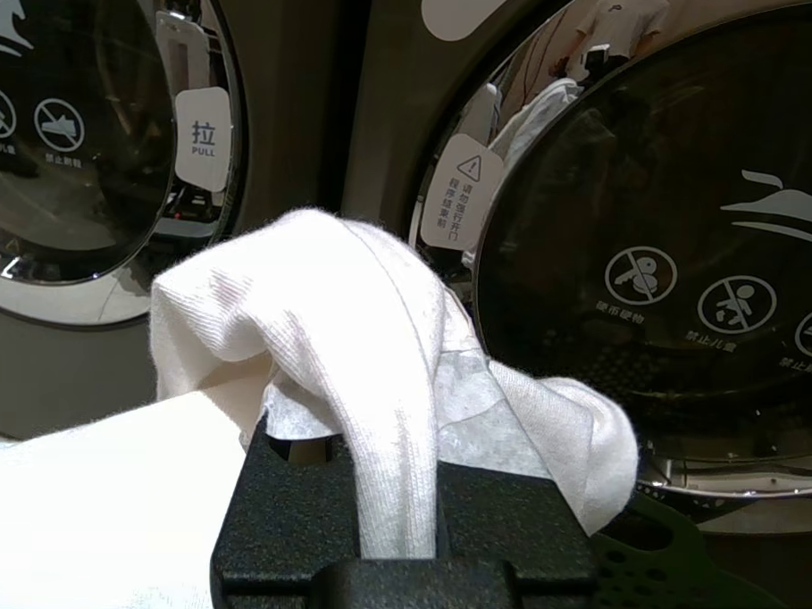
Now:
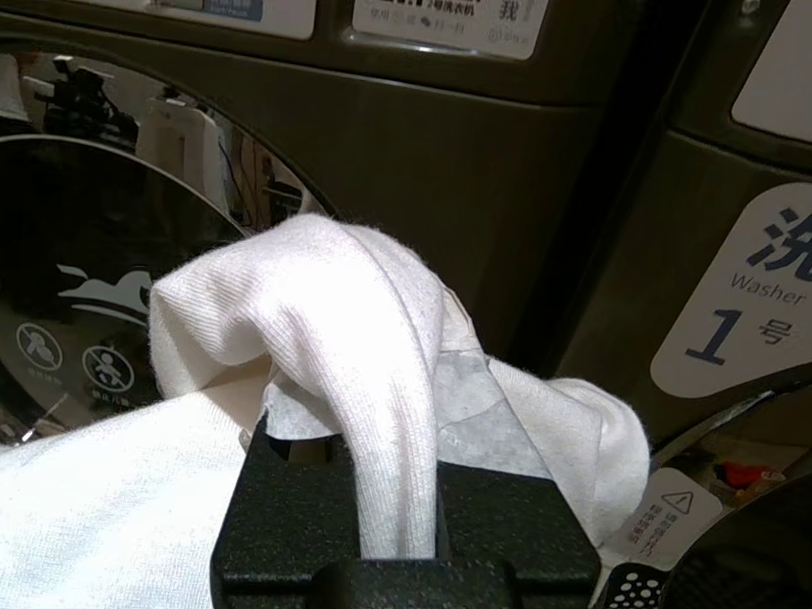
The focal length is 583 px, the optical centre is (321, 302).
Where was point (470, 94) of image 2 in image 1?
out of view
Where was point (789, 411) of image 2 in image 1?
[537, 40]
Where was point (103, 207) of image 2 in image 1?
out of view
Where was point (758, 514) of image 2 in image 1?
[539, 177]
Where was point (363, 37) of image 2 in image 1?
out of view
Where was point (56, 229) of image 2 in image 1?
out of view
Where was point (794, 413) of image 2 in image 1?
[542, 42]
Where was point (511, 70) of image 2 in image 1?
out of view
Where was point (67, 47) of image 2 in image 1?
out of view
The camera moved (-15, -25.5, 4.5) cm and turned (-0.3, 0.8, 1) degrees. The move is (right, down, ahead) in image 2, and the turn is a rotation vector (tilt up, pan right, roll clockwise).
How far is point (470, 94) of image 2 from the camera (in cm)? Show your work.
Same point in image 1: out of view, so can't triangulate
Estimated depth ≈ 32.8 cm
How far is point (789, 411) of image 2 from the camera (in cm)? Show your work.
Same point in image 1: (537, 40)
Lens distortion: small
Corrected for the turn = (537, 40) rotated by (0.3, -0.8, -1) degrees = (524, 34)
Disparity in y = 34 − 411 = -377 px
Pixels from centre = 34 − 302 = -268 px
Depth = (focal length × move down − pixels from centre × move ahead) / disparity = (583 × (-25.5) − (-268) × 4.5) / (-377) = (-14866.5 − (-1206)) / (-377) = -13660.5 / (-377) = 36.2 cm
